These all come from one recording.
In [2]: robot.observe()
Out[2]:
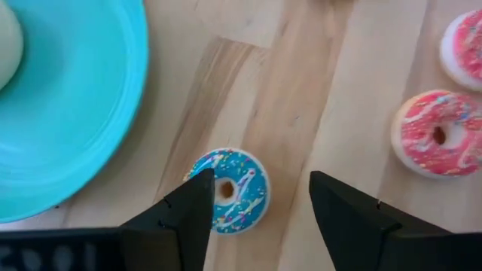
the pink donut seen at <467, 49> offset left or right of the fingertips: Right by 0.11 m.
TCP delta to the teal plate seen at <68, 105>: Left by 0.13 m, then up by 0.02 m, then forward by 0.07 m.
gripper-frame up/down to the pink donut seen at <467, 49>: Up by 0.06 m.
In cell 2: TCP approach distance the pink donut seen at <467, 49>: 0.04 m.
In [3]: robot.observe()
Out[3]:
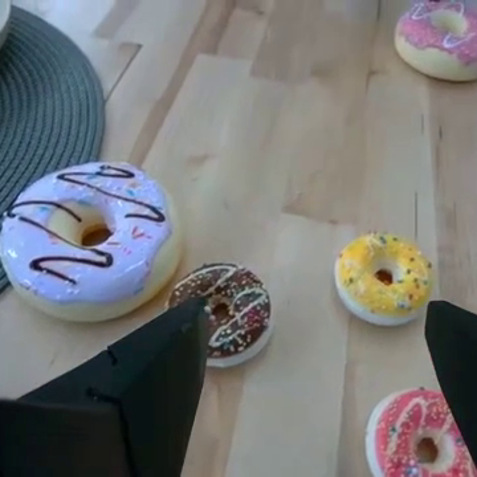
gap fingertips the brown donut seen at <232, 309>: 0.09 m.
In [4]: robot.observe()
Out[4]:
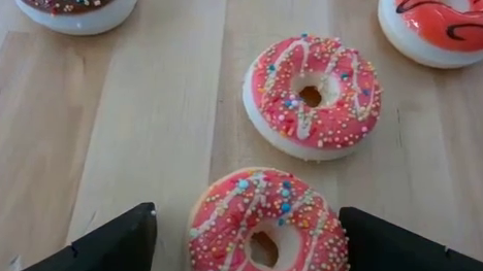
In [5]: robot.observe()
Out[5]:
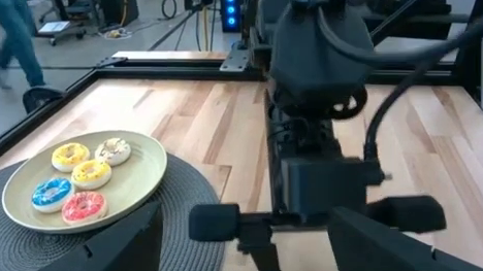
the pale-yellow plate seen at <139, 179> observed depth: 0.43 m.
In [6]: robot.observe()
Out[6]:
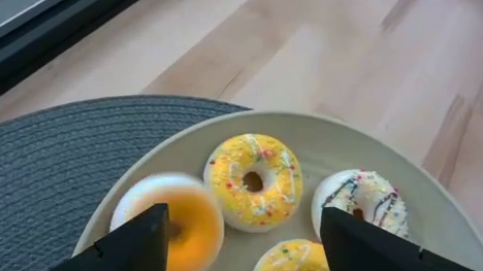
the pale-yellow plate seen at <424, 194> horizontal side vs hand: Right.
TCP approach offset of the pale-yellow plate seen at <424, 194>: 0.07 m.
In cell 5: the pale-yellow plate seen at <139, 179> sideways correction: Left by 0.11 m.
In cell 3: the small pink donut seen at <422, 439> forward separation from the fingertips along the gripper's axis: 0.04 m.
